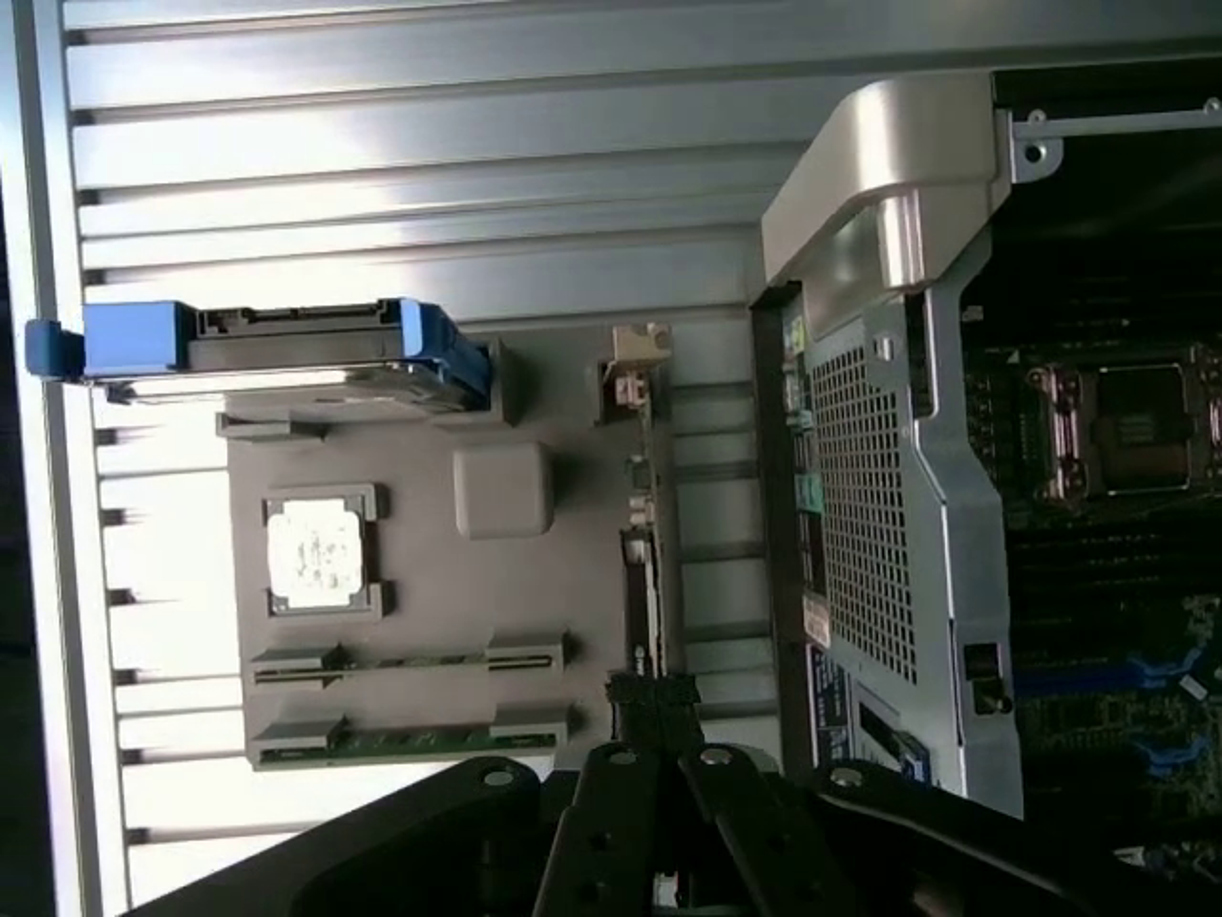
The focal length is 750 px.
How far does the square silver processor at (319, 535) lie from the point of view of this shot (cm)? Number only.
34.9

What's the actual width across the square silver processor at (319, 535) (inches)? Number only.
1.9

